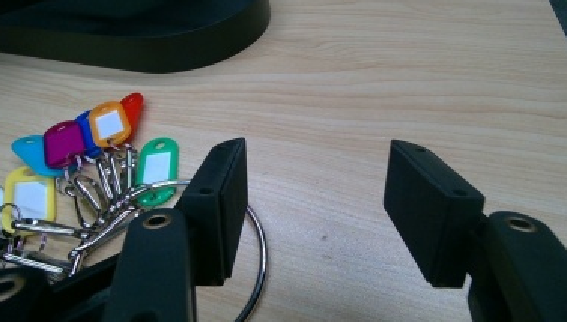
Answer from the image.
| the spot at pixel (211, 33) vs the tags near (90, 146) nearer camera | tags near (90, 146) |
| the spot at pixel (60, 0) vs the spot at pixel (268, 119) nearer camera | spot at pixel (268, 119) |
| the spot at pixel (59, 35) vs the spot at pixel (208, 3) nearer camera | spot at pixel (59, 35) |
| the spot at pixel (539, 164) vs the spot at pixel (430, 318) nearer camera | spot at pixel (430, 318) |
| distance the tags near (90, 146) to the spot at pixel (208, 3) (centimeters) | 18.4 |
